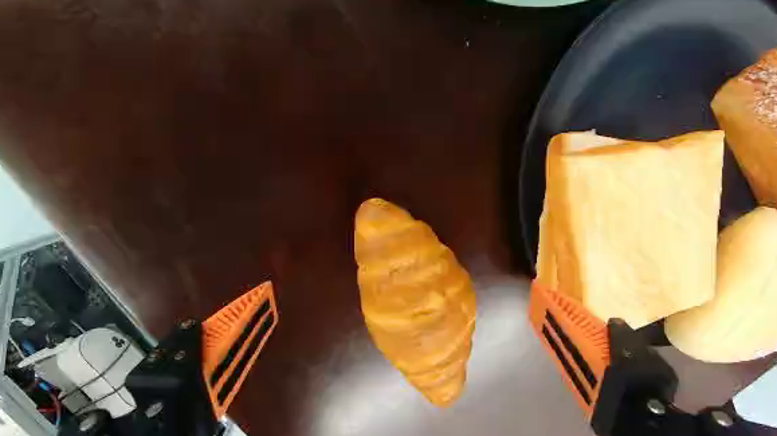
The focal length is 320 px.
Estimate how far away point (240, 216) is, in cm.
19.2
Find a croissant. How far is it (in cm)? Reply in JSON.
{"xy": [418, 295], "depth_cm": 17.4}
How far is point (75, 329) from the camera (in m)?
0.577
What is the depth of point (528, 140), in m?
0.192
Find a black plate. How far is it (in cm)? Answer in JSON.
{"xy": [640, 77], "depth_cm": 20.7}
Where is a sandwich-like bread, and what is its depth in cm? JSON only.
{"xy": [766, 107], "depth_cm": 18.7}
